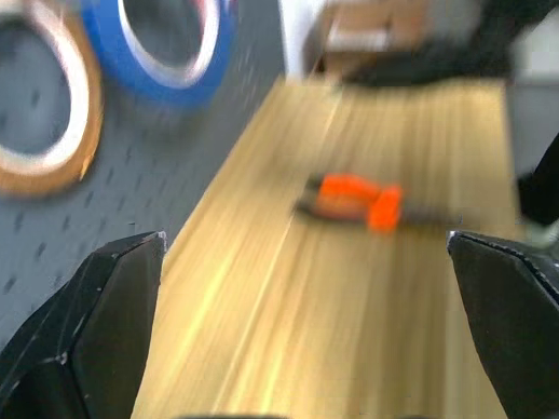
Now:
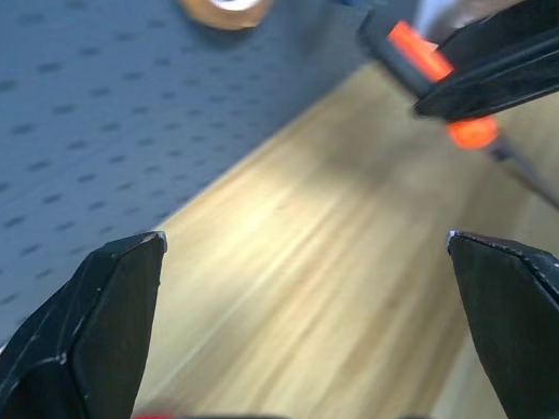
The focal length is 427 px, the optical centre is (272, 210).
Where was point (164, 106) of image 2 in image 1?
[15, 285]
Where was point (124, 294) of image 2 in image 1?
on the gripper
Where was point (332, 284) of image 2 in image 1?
[286, 407]
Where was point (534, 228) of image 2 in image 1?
hidden
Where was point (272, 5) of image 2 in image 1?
[114, 114]
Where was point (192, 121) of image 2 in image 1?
[62, 279]
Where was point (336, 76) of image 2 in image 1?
[222, 142]
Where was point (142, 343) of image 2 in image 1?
on the gripper
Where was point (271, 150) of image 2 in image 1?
[176, 254]
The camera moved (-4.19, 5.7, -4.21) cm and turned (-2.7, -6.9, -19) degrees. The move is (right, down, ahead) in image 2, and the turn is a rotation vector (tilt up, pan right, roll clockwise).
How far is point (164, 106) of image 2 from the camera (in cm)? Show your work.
Match in image 1: (15, 285)
Lens distortion: small
Without the rotation = (15, 285) rotated by (2.7, 6.9, 19) degrees = (74, 187)
Parallax in x = 74 - 164 = -90 px
Pixels from centre = 74 - 272 = -198 px
Depth = (focal length * move right - pixels from centre * move ahead) / parallax = (427 * (-4.19) - (-198) * (-4.21)) / (-90) = (-1789.13 - 833.58) / (-90) = -2622.71 / (-90) = 29.1 cm
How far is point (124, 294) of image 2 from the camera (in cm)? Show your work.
Match in image 1: it moves with the camera, so can't triangulate
Depth by eye ~ 7.8 cm
